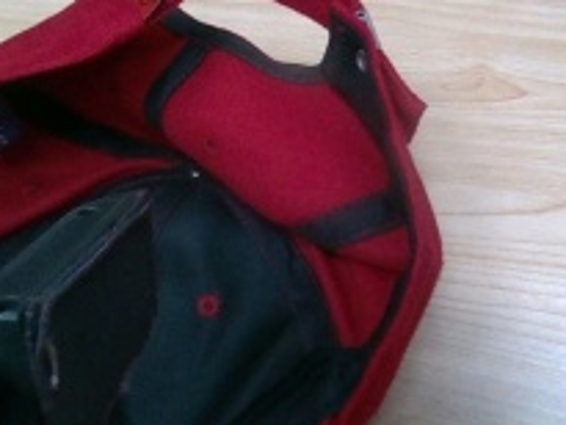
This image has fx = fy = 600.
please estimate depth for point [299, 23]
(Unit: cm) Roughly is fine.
Roughly 32 cm.
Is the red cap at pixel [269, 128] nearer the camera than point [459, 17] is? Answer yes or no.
Yes
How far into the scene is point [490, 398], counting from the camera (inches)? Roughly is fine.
About 7 in from the camera.
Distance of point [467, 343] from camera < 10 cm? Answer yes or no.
No
